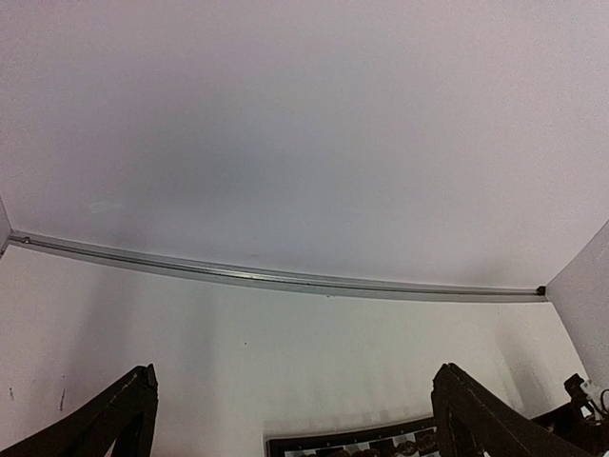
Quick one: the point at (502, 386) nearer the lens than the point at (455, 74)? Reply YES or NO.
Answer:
NO
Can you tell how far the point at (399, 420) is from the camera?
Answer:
Around 33.8 cm.
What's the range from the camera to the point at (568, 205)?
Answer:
It's about 46.3 cm away.
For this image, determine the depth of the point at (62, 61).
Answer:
The point at (62, 61) sits about 23.7 cm away.
